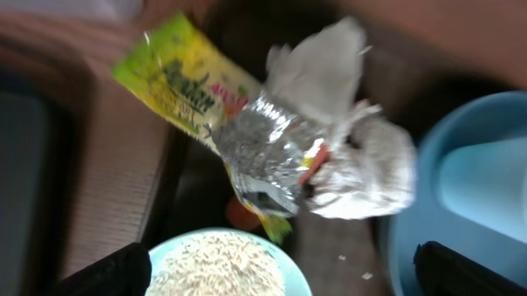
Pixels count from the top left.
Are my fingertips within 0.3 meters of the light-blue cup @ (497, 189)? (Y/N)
Y

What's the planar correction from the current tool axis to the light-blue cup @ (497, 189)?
0.135 meters right, 0.022 meters down

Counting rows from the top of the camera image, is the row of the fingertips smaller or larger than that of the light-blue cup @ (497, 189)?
larger

